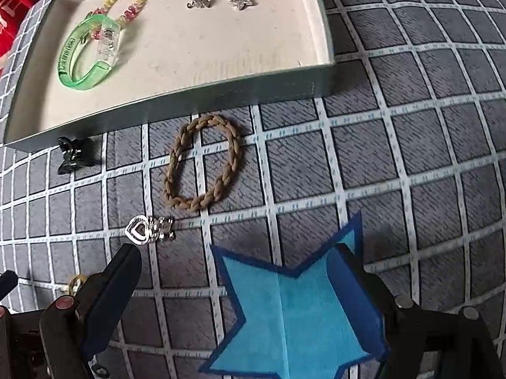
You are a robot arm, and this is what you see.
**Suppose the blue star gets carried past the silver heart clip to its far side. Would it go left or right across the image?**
Left

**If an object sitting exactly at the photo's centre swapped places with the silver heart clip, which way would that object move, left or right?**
Left

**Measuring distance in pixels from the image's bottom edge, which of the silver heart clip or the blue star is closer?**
The blue star

